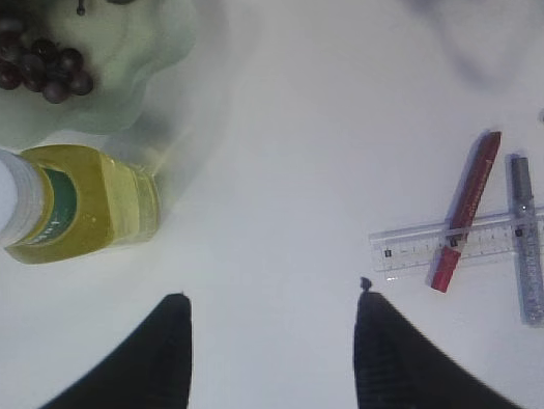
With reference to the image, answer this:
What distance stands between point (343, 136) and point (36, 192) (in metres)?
0.256

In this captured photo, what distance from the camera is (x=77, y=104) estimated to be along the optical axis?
0.390 m

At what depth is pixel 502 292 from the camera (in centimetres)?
40.7

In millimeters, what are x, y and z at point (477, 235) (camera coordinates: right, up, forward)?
(160, -24, 404)

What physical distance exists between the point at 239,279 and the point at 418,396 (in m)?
0.329

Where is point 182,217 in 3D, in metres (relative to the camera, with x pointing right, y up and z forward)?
(-0.071, -0.010, 0.403)

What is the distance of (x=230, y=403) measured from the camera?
398mm

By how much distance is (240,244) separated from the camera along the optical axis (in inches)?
15.86

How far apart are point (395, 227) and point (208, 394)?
19.5 centimetres

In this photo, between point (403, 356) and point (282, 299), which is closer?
point (403, 356)

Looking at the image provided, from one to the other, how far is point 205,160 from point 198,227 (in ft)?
0.177

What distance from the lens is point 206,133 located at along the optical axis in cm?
40.6

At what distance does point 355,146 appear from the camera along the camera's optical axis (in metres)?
0.408

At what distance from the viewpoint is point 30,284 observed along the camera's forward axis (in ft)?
1.307

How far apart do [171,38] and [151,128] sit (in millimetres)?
72

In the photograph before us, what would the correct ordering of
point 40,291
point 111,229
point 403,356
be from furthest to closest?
point 40,291 > point 111,229 > point 403,356

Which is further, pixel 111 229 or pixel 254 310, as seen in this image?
pixel 254 310

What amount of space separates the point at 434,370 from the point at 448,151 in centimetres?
35.1

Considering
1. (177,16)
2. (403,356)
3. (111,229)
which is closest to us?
(403,356)

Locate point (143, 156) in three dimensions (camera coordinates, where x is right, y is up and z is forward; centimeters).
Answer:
(-10.2, 3.8, 40.4)

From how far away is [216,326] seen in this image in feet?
1.313

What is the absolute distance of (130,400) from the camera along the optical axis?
76 millimetres

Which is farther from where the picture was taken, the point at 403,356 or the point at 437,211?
the point at 437,211
